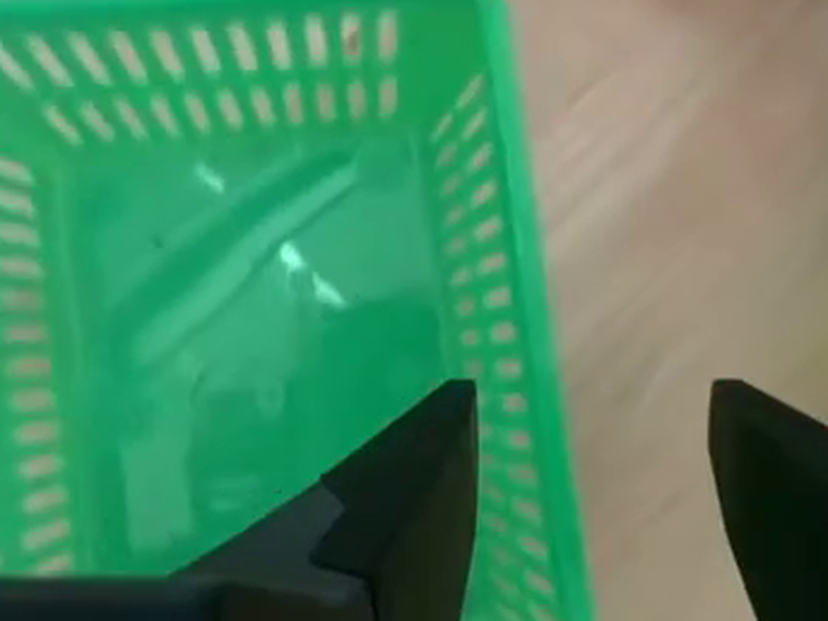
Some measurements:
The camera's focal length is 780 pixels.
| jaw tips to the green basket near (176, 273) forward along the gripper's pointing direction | 7.9 cm. |
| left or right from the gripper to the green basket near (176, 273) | Left. |
